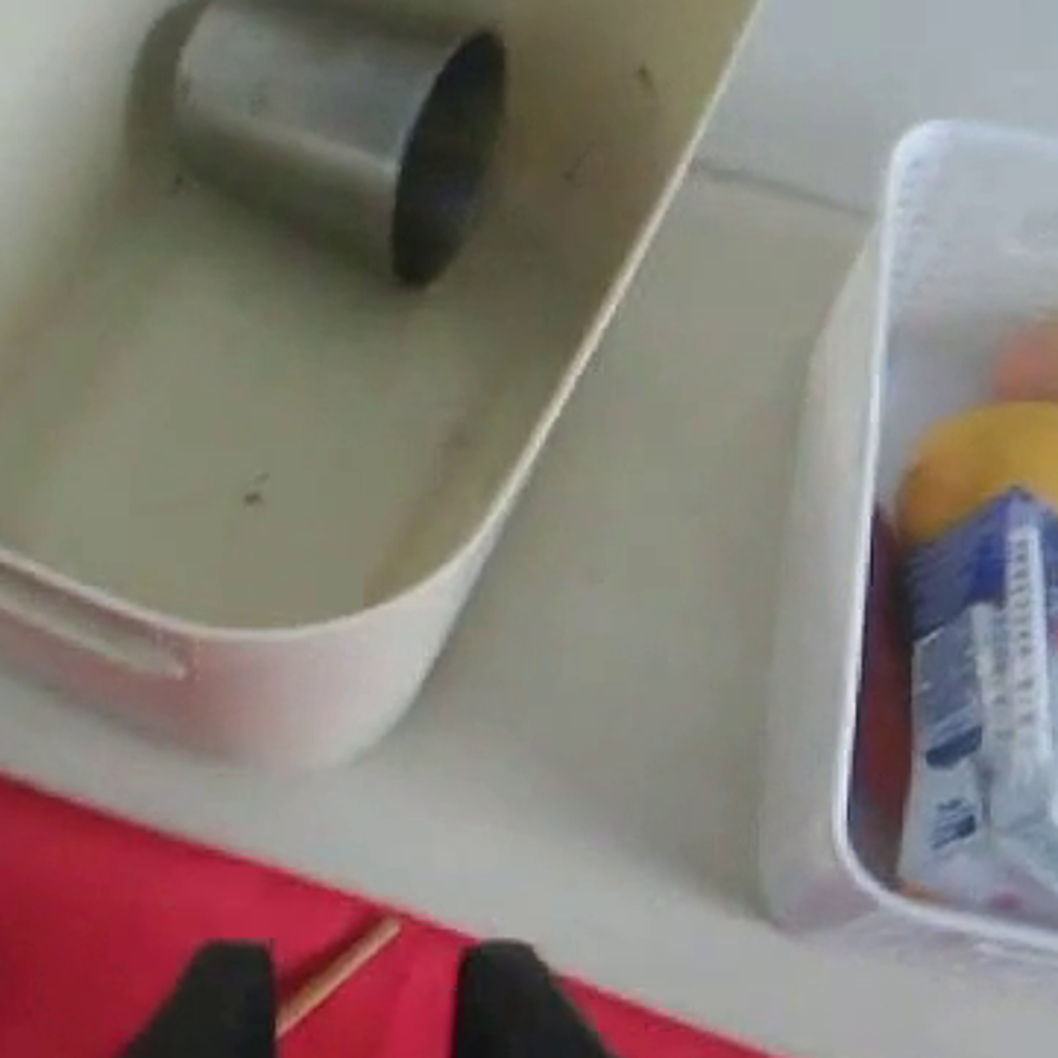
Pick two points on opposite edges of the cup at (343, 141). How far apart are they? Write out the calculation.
Physical span ≈ 10.0 cm
Endpoints: (167, 115), (491, 164)
Span in pixels = √((491 - 167)² + (164 - 115)²) = 328 px
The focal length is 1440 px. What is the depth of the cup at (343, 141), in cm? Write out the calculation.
Depth = focal length × physical span / span in pixels = 1440 × 10.0 / 328 = 43.9 cm
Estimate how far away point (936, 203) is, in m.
0.401
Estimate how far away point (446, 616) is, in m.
0.333
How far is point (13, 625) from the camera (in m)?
0.344
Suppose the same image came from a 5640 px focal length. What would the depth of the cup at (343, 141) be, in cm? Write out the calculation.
Depth = focal length × physical span / span in pixels = 5640 × 10.0 / 328 = 172.0 cm
